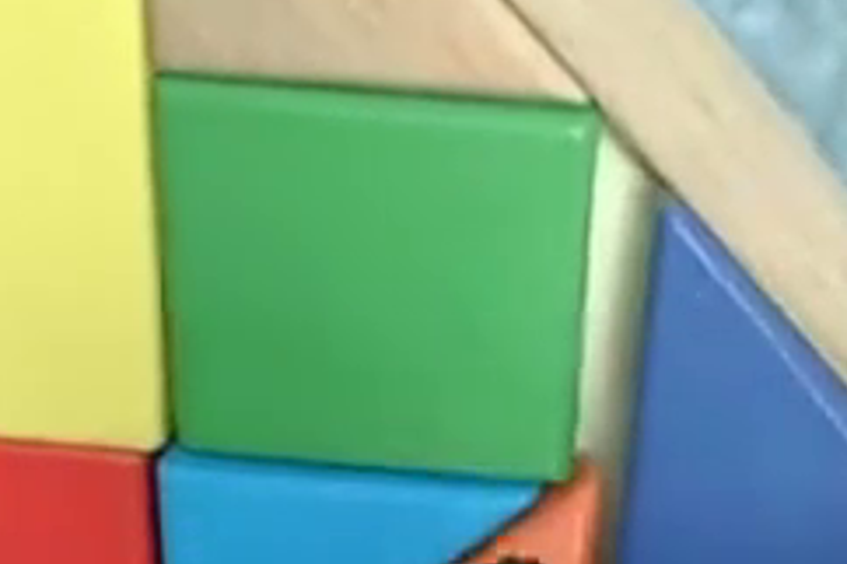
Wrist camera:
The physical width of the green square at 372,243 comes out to 4 centimeters.
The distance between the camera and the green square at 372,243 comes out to 13 centimeters.
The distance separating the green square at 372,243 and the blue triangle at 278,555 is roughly 3 centimeters.
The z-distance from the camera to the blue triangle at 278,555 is 14 centimeters.
